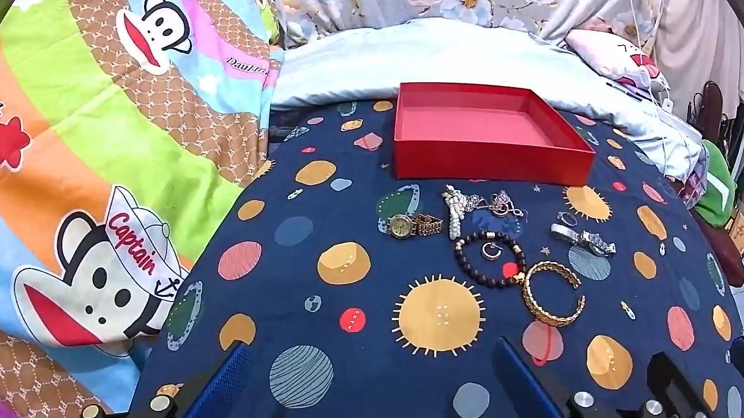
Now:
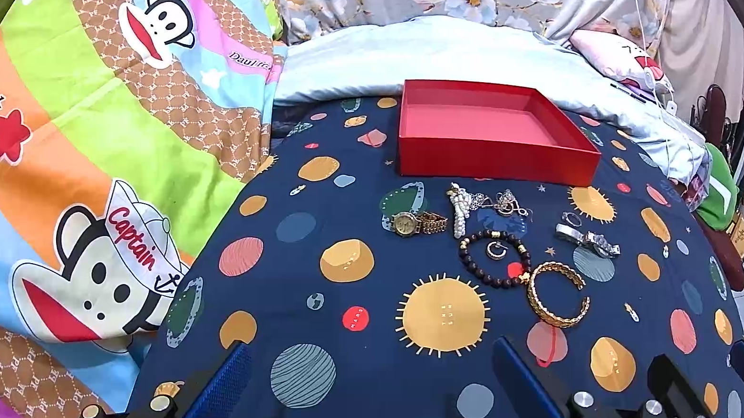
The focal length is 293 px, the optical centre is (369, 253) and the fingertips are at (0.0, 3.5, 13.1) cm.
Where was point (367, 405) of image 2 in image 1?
[365, 405]
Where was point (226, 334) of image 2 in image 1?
[225, 336]
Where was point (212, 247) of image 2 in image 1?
[211, 252]
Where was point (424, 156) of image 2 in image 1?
[419, 158]
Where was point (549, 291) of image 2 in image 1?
[544, 290]
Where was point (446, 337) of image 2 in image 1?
[442, 338]
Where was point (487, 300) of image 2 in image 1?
[483, 300]
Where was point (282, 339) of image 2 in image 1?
[281, 341]
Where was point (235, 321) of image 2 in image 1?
[234, 323]
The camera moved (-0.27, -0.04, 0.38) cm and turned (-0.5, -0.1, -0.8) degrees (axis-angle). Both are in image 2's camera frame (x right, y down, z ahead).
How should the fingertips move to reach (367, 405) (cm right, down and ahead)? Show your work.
Same point in image 1: (365, 405)
Lens distortion: too large to triangulate
Depth ≈ 16.9 cm
Right of the camera ≈ -0.1 cm
Down from the camera ≈ 9.7 cm
Offset = (right, down, depth) - fingertips = (-0.1, 9.7, 16.9) - (0.0, 3.5, 13.1) = (-0.1, 6.2, 3.8) cm
Between the fingers? no
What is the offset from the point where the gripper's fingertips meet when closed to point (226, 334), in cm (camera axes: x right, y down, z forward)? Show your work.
Same point in image 1: (225, 336)
Lens distortion: too large to triangulate
Depth ≈ 21.1 cm
Right of the camera ≈ -11.6 cm
Down from the camera ≈ 6.6 cm
Offset = (right, down, depth) - fingertips = (-11.6, 6.6, 21.1) - (0.0, 3.5, 13.1) = (-11.6, 3.1, 8.0) cm
Between the fingers? no
